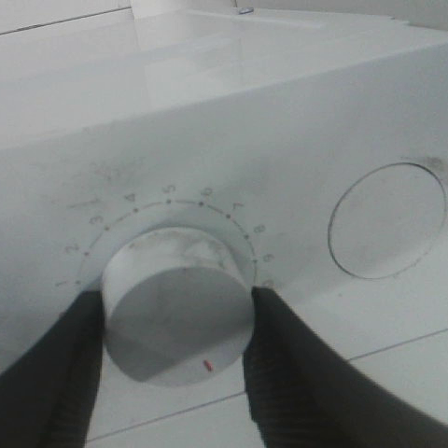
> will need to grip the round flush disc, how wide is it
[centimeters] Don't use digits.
Four centimetres
